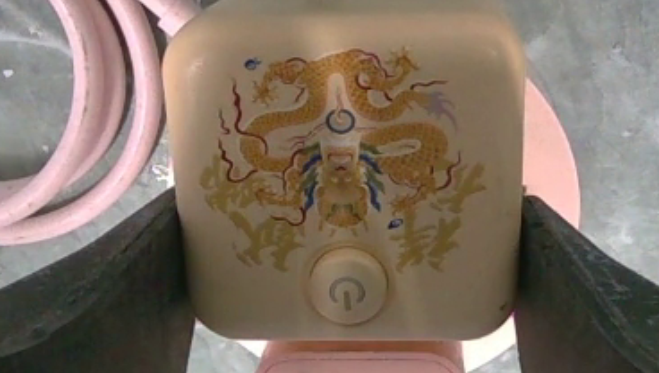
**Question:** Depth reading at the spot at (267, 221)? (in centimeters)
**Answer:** around 12.4 centimeters

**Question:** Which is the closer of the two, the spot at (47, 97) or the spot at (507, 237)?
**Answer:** the spot at (507, 237)

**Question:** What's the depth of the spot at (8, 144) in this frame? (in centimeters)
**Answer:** around 22.5 centimeters

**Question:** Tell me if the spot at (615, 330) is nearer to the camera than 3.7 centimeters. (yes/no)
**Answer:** no

